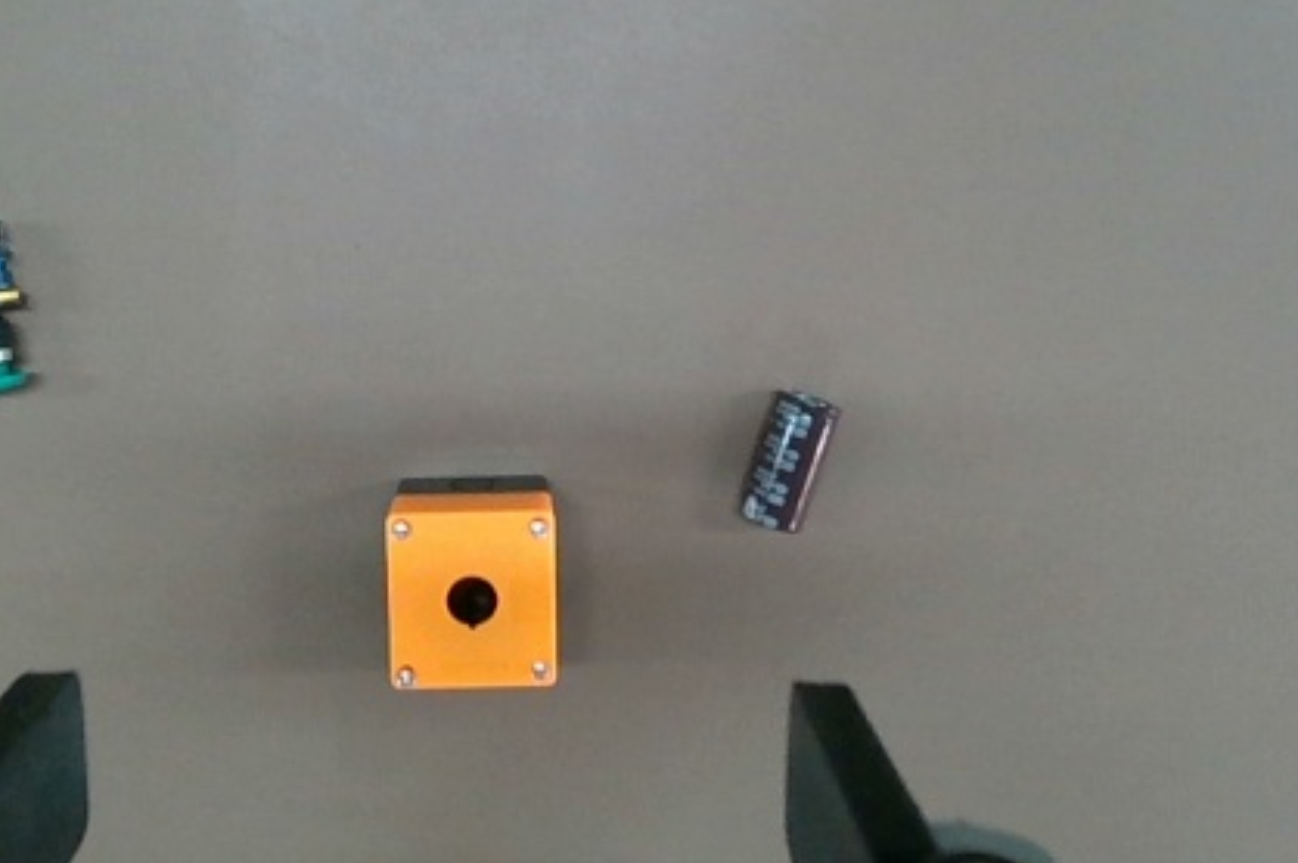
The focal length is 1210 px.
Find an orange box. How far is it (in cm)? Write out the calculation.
Position in the image: (473, 541)
Opposite edges: (472, 479), (472, 687)
Span in the image = 687 - 479 = 208 px
Actual span ≈ 9.0 cm
Depth = focal length × actual span / span in the image = 1210 × 9.0 / 208 = 52.4 cm
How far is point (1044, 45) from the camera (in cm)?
56.1
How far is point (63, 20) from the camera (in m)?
0.55
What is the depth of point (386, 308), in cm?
56.6
